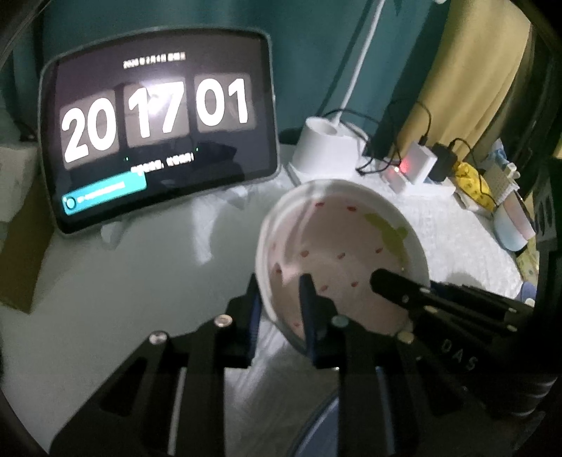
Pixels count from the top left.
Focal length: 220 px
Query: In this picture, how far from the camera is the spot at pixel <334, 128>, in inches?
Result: 9.4 inches
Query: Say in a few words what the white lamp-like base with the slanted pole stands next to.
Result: The black digital display
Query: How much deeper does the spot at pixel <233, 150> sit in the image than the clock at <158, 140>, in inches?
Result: 1.7 inches
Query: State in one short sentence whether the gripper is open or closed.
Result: The gripper is open.
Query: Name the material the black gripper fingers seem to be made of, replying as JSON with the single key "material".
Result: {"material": "plastic"}
